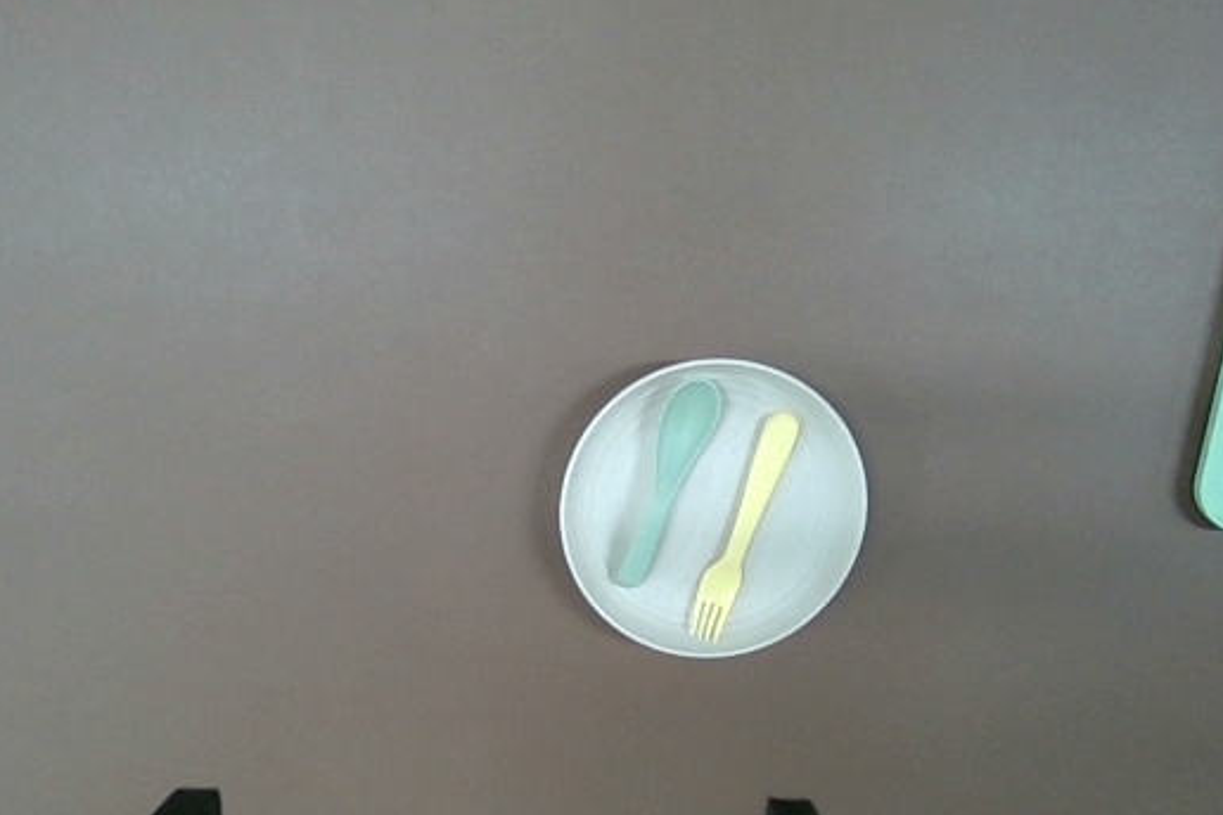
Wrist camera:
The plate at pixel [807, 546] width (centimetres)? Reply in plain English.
Roughly 20.1 cm.

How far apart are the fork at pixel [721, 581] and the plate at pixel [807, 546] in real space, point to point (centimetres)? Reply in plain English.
About 6.2 cm, straight-line.

